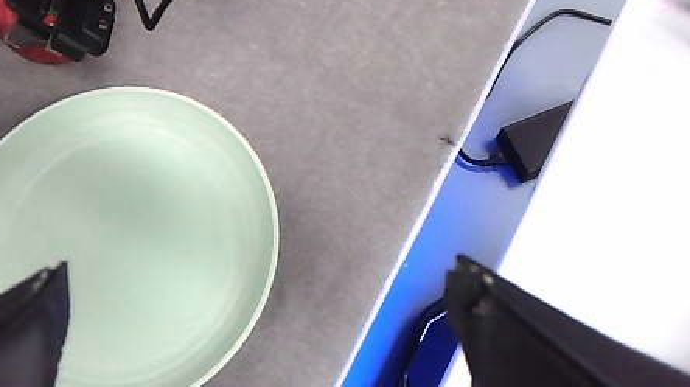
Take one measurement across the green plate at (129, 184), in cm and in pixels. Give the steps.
Physical span ≈ 19.5 cm
Edge pixels: (8, 134), (226, 359)
Span in the image = √((226 − 8)² + (359 − 134)²) = 313 px
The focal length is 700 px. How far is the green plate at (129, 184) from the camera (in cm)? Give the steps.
Distance = focal length × physical span / span in the image = 700 × 19.5 / 313 = 43.6 cm
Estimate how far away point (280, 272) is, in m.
0.429
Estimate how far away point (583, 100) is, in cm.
44.8
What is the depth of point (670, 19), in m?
0.460
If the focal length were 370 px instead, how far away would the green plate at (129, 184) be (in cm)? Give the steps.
Distance = focal length × physical span / span in the image = 370 × 19.5 / 313 = 23.1 cm
